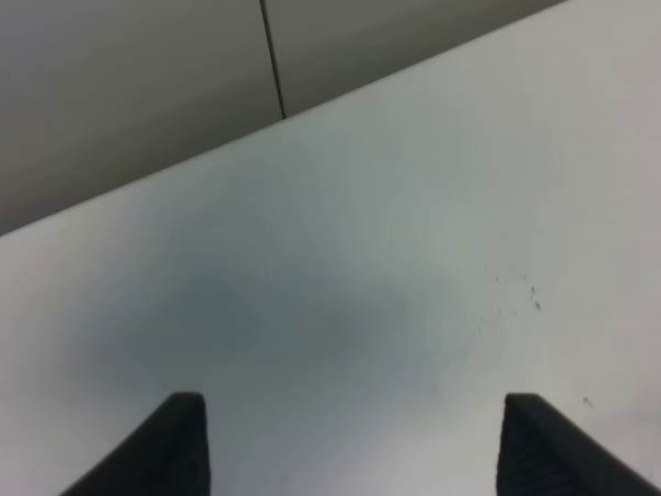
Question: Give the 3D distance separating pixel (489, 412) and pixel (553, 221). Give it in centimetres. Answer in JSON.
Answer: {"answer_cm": 8.6}

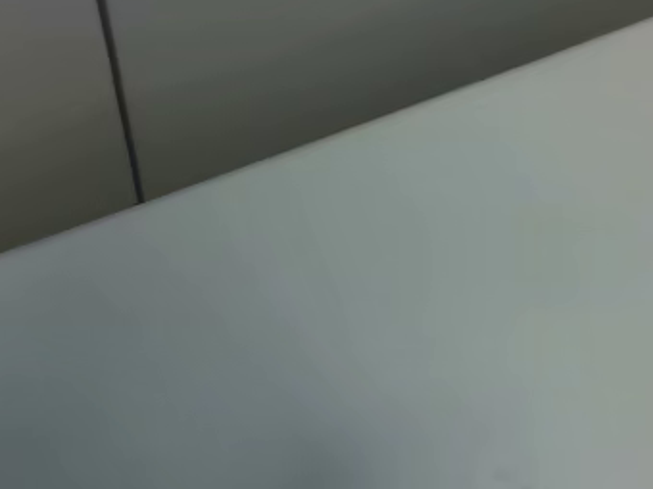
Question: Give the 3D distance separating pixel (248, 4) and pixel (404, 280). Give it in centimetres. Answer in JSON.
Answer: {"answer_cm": 17.4}

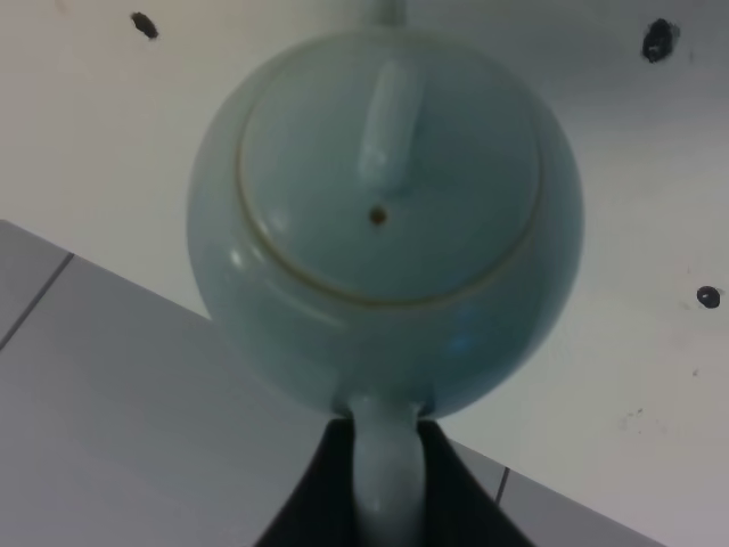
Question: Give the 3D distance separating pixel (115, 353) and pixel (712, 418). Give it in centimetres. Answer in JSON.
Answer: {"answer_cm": 42.4}

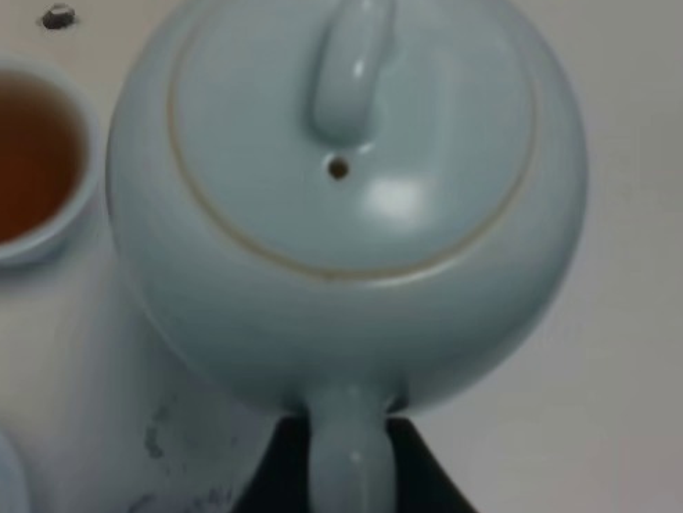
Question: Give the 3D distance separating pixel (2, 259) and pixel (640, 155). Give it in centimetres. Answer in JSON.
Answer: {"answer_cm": 19.3}

